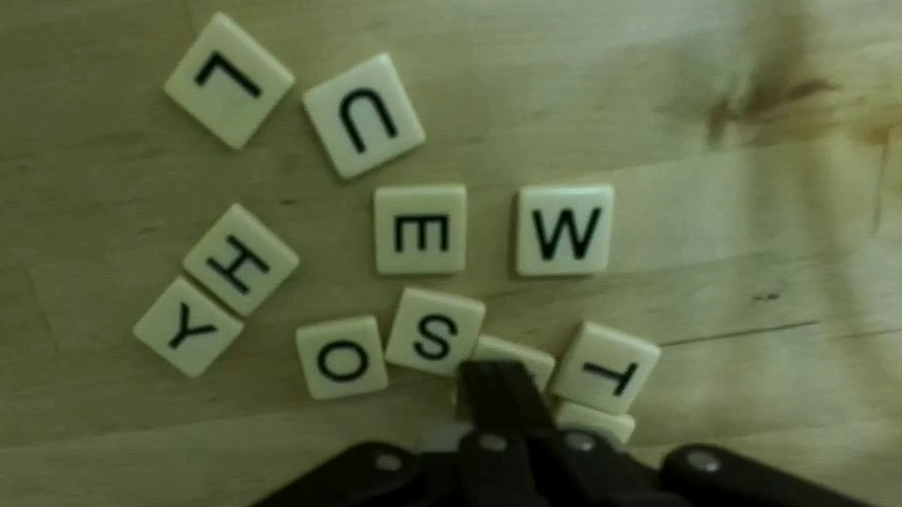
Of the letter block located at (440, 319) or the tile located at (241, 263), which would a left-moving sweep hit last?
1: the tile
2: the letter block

1

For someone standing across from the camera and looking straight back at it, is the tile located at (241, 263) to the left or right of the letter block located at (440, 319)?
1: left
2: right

2

